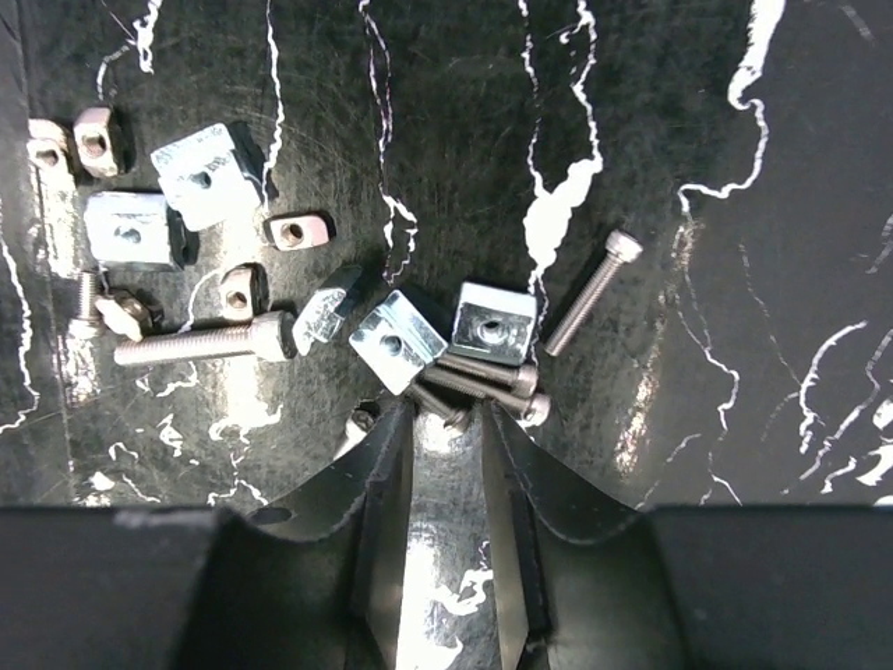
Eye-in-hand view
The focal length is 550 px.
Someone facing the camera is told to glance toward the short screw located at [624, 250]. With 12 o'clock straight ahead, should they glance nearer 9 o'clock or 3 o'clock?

9 o'clock.

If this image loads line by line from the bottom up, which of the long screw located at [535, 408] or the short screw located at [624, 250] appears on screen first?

The long screw.

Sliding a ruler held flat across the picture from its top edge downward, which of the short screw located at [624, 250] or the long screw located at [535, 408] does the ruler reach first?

The short screw.

